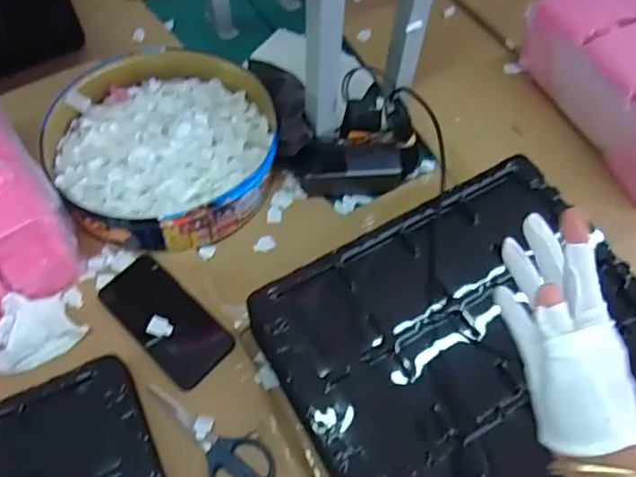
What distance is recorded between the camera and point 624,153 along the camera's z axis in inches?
29.50

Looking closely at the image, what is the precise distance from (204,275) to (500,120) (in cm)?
48.0

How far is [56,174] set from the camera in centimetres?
72.7

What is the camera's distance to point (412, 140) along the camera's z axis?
749mm

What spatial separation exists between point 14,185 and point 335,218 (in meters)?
0.387

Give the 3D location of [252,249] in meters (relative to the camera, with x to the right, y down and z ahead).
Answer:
(-0.085, 0.014, 0.727)

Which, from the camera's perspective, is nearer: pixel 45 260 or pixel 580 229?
pixel 580 229

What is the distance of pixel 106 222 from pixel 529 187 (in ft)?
1.670

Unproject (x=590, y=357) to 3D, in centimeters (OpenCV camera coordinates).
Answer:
(17.0, 7.4, 36.8)

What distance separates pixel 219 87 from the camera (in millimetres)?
827

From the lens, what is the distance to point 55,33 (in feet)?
2.800

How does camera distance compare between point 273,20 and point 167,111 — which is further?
point 273,20

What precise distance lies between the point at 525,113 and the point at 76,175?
0.637m

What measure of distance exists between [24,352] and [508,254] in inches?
20.61

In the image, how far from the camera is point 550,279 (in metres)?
0.419

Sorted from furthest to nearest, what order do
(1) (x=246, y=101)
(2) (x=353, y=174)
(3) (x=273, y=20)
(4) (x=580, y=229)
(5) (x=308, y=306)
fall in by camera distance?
(3) (x=273, y=20), (1) (x=246, y=101), (2) (x=353, y=174), (5) (x=308, y=306), (4) (x=580, y=229)

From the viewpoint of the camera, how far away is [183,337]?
1046 millimetres

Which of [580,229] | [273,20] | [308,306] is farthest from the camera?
[273,20]

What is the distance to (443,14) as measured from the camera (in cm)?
94.0

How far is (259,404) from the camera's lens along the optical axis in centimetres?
62.9

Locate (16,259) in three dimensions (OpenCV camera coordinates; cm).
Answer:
(-33.4, 2.3, 61.5)

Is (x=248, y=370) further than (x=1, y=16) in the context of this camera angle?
No

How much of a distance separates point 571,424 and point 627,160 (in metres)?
0.500
